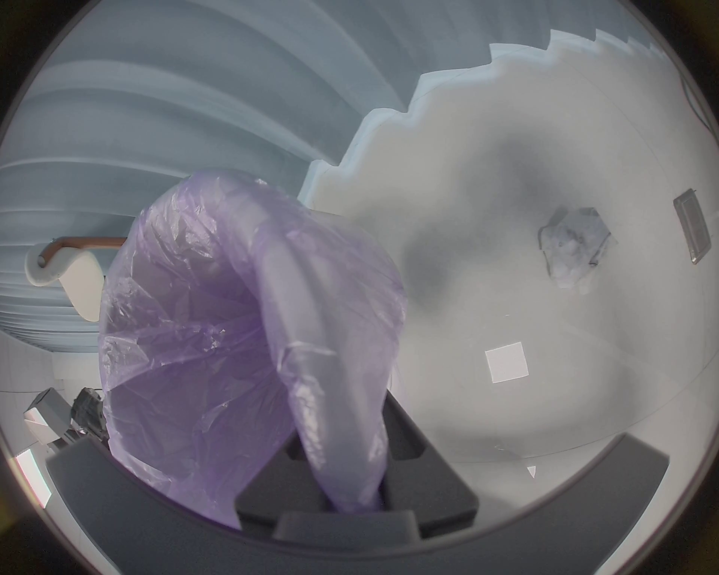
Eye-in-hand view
**Question:** Using depth, how far is the spot at pixel [325, 116] from the spot at pixel [435, 385] (mm)? Roughly is fine.
**Answer:** About 607 millimeters, straight-line.

**Question:** What distance is the spot at pixel [325, 116] from the camera at (mm)? Roughly is fine.
**Answer:** The depth is 339 millimeters.

**Question:** From the spot at pixel [345, 197], how far is the spot at pixel [520, 206] (mm)? Roughly is fine.
**Answer:** Somewhere around 392 millimeters.

**Question:** How far off is the spot at pixel [345, 197] from whoever took this picture (mm)? Roughly is fine.
**Answer:** It's about 475 millimeters away.

**Question:** Tell me if the spot at pixel [367, 224] is beyond 180 millimeters from the camera.
**Answer:** Yes.

**Question:** Can you measure the spot at pixel [237, 147] to the spot at pixel [367, 224] (mm)? Roughly is fine.
**Answer:** approx 377 millimeters

